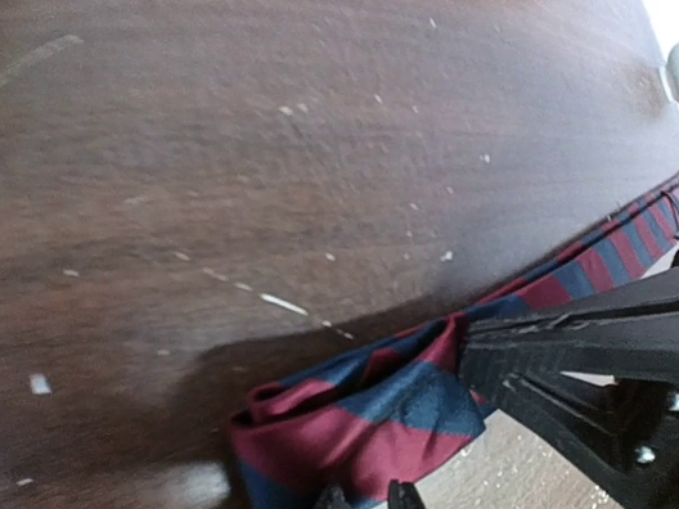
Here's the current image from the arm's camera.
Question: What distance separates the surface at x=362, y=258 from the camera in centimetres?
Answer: 12.0 cm.

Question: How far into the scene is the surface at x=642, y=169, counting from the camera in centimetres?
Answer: 29.3 cm.

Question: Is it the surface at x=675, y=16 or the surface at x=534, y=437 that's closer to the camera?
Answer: The surface at x=534, y=437.

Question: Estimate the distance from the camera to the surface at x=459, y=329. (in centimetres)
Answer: 12.4 cm.

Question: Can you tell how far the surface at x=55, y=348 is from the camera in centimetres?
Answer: 7.4 cm.

